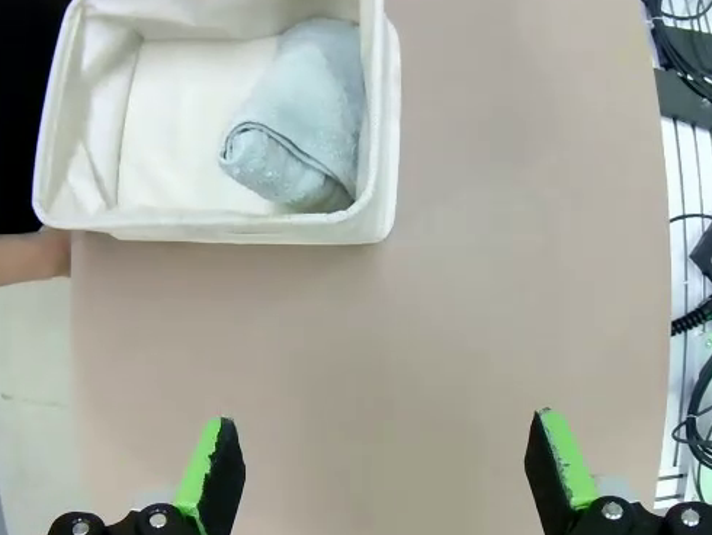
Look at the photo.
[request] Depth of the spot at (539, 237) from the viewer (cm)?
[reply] 45.1 cm
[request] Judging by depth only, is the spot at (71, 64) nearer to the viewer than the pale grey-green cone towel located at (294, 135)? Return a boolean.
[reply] False
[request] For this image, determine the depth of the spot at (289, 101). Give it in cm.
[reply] 30.7 cm
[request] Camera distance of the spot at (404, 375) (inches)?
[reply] 18.0 in
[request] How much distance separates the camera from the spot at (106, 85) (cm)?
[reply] 46.0 cm
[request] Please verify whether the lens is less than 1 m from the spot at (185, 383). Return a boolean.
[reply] True
